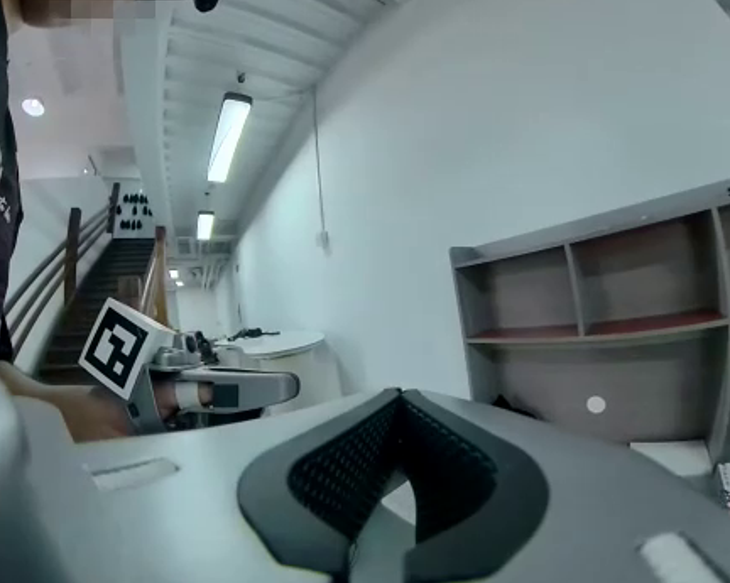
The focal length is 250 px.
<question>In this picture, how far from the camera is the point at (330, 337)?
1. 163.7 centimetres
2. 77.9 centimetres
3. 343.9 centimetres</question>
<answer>1. 163.7 centimetres</answer>
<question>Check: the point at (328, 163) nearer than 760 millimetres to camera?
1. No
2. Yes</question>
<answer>1. No</answer>
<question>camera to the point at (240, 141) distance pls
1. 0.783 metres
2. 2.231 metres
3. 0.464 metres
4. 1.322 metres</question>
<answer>2. 2.231 metres</answer>
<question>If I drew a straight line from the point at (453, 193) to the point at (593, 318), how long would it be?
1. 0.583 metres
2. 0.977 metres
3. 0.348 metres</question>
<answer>1. 0.583 metres</answer>
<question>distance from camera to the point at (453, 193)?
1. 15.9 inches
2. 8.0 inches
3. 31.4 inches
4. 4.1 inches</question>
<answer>3. 31.4 inches</answer>
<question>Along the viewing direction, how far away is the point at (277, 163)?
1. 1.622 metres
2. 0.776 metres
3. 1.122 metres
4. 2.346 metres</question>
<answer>4. 2.346 metres</answer>
